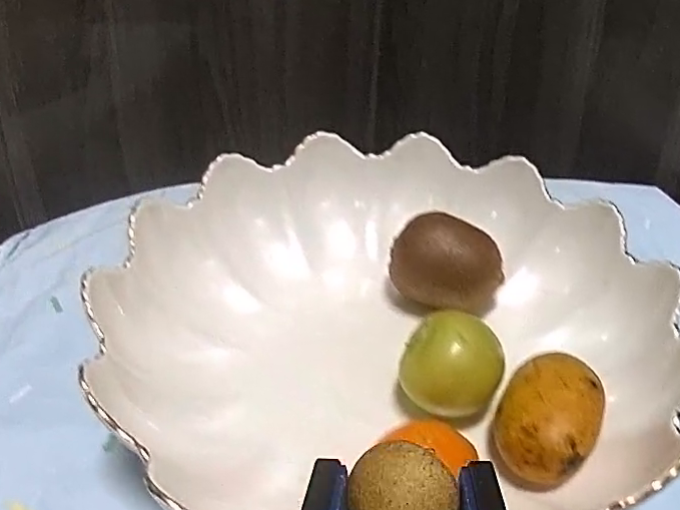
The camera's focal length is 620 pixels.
[request] Compared to the scalloped white bowl at pixel [250, 326], is the kiwi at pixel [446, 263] more to the left or to the right in this photo?
[reply] Right
[request] The small round tan fruit at pixel [401, 489] is the goal; which way does the kiwi move relative to the camera: farther or closer?
[reply] Closer
[request] Does the width of the kiwi fall short of 40 millimetres?
[reply] No
[request] In the wrist camera image, which vertical direction is the small round tan fruit at pixel [401, 489] from the kiwi? Reply with down or up.
[reply] Down
[request] Horizontal direction for moving the small round tan fruit at pixel [401, 489] to the scalloped white bowl at pixel [250, 326]? (left/right)
[reply] Left
[request] With the small round tan fruit at pixel [401, 489] as the fixed target, is the scalloped white bowl at pixel [250, 326] moved down or up in the image?
[reply] Down
